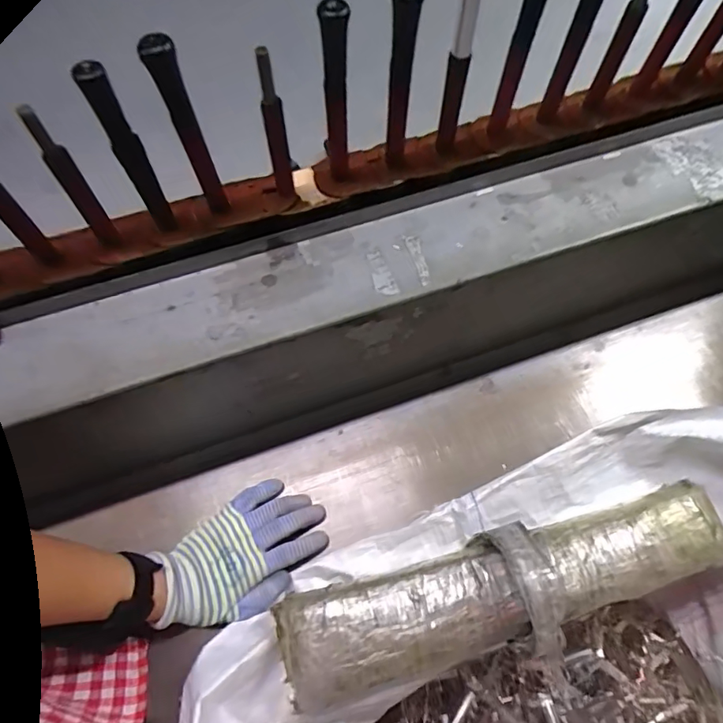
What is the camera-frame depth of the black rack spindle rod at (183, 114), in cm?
37.0
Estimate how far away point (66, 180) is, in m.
0.354
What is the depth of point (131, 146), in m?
0.350
